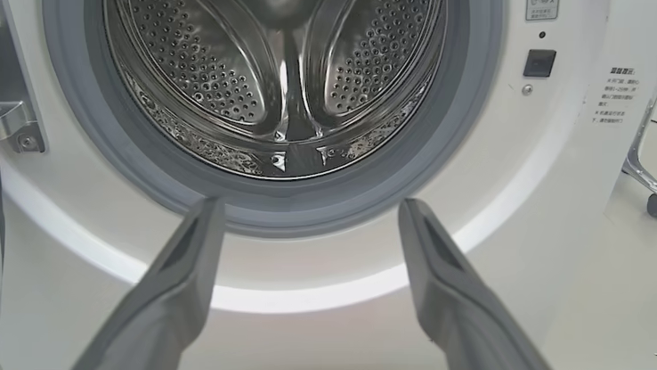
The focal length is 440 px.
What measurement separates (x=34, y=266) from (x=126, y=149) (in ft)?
0.494

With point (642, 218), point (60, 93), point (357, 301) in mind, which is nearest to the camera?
point (60, 93)

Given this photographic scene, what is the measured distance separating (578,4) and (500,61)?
0.065 meters

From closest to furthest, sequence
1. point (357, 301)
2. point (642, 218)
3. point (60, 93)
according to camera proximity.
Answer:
point (60, 93) → point (357, 301) → point (642, 218)

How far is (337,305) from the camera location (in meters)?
0.461

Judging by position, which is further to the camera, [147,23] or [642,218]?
[642,218]

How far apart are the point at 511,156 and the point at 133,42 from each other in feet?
1.123

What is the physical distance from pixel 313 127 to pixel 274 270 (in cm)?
14.5

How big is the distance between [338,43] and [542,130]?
18.5 centimetres

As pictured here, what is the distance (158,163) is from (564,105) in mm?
338

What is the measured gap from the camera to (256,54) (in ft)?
1.260

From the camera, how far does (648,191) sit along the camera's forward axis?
44.00 inches

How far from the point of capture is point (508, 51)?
337 millimetres

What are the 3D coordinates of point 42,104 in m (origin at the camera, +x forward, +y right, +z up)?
(0.330, -0.224, 0.062)

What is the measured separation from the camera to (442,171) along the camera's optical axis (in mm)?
392

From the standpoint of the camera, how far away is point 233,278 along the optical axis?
43.3 centimetres

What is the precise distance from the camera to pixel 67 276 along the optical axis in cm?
40.3

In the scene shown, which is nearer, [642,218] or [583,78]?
[583,78]

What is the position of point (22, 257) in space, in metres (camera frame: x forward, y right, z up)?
(0.386, -0.277, -0.066)

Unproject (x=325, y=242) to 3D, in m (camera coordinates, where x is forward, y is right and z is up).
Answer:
(0.415, -0.003, -0.054)

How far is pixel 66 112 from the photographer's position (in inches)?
13.24

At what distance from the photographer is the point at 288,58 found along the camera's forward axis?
0.382 meters
